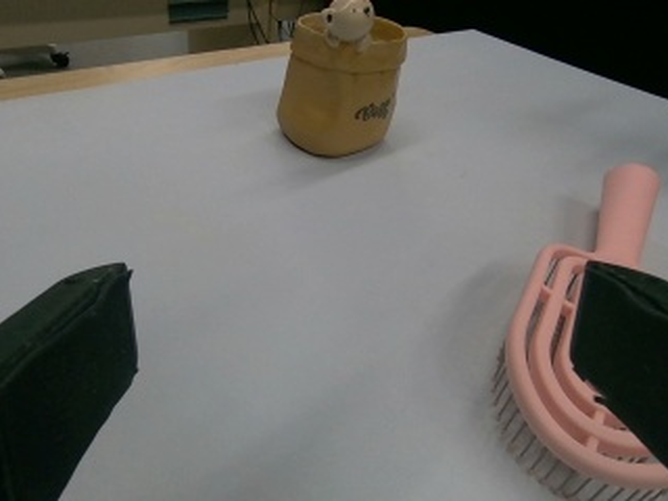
Operator: How far does the camera sit from point <274, 224>?
Robot: I'd say 0.250 metres.
Operator: Is point <380, 201> nearer to the camera than point <316, 368>, or the other way round?
Robot: The closer one is point <316, 368>.
Operator: Which object has the greater depth, point <36, 276> or point <120, 274>?
Robot: The more distant is point <36, 276>.
Operator: If I'm looking through this camera, how far away is point <188, 111>?
Robot: Looks like 0.343 metres.
Operator: How much distance lies between point <120, 274> and point <274, 224>, point to point?
Robot: Best guess: 0.171 metres.
Operator: what is distance of point <130, 236> to the camera
Robot: 0.223 metres or so.
